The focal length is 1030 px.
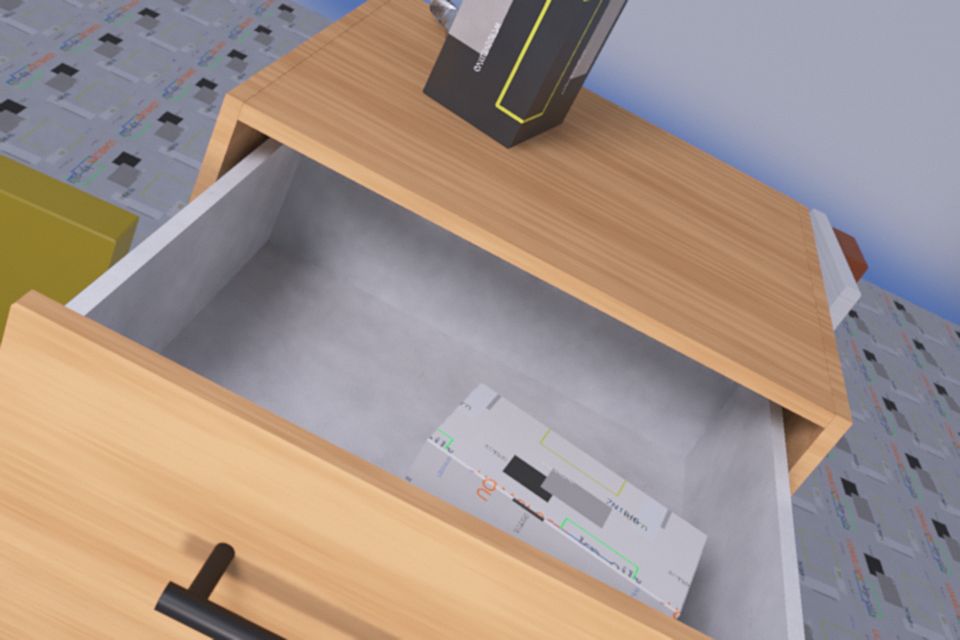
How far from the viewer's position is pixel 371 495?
1.150 feet

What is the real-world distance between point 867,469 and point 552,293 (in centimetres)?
347.0

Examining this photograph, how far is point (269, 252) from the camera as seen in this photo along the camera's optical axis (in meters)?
0.651

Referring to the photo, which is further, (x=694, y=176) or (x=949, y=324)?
(x=949, y=324)

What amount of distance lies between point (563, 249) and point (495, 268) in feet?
0.356

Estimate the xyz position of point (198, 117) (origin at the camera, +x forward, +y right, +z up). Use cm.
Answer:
(366.3, -100.1, 72.0)

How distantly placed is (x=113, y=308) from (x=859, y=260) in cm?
224.1

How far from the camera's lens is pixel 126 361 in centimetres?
34.6

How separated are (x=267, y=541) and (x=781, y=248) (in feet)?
1.424

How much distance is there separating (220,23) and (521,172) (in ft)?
13.601

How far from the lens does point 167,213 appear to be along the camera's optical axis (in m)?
3.109

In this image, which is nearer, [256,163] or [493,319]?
[256,163]

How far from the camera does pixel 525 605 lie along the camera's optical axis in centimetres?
36.0

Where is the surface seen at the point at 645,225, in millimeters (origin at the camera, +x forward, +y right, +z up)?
(609, 98, 56)

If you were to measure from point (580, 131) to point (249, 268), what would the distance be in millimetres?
237

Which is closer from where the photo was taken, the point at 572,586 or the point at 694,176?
the point at 572,586

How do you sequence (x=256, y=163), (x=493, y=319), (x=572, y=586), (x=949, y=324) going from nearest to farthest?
(x=572, y=586), (x=256, y=163), (x=493, y=319), (x=949, y=324)

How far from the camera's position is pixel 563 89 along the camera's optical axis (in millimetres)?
633

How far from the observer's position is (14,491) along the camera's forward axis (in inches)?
15.14

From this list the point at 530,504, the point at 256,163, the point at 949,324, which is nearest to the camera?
the point at 530,504

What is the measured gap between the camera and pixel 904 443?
13.387 feet

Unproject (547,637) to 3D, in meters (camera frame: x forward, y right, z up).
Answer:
(0.365, 0.024, -0.112)

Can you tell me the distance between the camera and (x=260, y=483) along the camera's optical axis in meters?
0.358
